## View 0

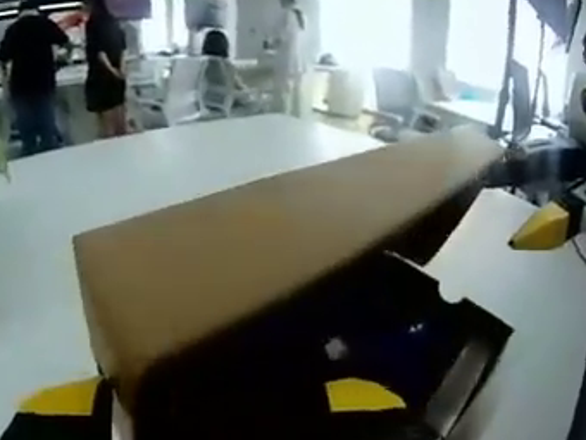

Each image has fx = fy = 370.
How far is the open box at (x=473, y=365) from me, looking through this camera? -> 0.27 m.
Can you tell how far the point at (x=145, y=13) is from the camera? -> That's 2.91 m.
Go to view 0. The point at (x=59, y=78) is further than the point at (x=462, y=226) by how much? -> 1.76 m.
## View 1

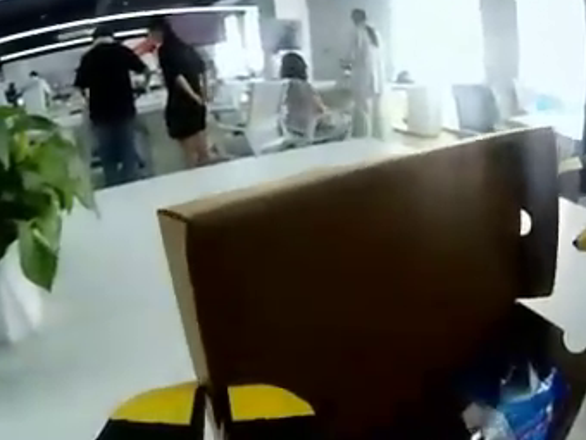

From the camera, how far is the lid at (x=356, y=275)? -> 0.16 m.
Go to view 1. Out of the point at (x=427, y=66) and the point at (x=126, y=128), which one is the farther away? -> the point at (x=427, y=66)
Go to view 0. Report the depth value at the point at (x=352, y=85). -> Roughly 4.76 m.
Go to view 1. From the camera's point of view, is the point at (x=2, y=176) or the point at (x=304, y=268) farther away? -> The point at (x=2, y=176), by depth.
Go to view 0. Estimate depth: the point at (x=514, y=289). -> That's 0.49 m.
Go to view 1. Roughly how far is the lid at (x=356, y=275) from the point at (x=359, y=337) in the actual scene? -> Somewhere around 0.03 m.
